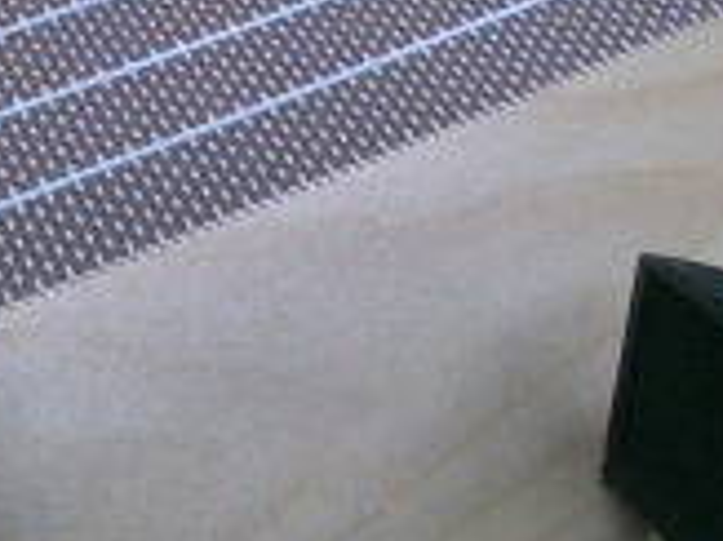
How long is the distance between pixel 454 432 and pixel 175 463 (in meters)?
0.030

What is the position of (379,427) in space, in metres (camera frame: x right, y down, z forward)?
(0.001, 0.017, 0.107)

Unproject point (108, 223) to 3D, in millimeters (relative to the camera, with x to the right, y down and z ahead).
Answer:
(-30, -6, 112)

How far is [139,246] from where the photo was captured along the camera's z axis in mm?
111

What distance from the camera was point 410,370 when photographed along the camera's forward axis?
0.111 metres

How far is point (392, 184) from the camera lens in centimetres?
12.2

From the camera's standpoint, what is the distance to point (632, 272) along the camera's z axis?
4.80 inches

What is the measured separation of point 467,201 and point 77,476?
0.057 metres

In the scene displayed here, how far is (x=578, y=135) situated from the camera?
5.13 inches

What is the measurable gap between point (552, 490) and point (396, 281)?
0.028 meters

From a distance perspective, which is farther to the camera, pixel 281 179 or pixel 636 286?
pixel 281 179

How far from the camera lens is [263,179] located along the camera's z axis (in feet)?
0.389

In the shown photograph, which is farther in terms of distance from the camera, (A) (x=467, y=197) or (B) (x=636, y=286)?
(A) (x=467, y=197)

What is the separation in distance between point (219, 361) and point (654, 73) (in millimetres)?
71

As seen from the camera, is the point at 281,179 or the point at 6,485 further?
the point at 281,179

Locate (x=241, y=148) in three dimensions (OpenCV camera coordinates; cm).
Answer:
(-1.5, -1.5, 12.0)

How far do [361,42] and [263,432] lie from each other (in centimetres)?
5.6

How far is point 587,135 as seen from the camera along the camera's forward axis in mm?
131

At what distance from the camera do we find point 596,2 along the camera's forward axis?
0.465ft

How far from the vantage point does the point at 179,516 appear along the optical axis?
0.098 meters

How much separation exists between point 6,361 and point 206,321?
0.023 meters
